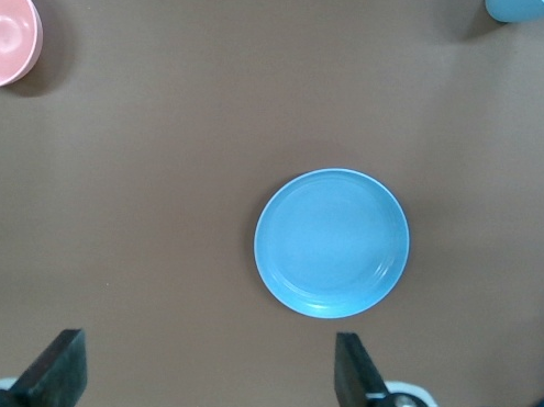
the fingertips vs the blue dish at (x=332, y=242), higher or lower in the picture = lower
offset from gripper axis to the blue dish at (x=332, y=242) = right by 134 millimeters and down by 59 millimeters
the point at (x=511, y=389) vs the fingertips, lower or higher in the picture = lower
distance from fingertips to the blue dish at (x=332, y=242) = 421 millimeters
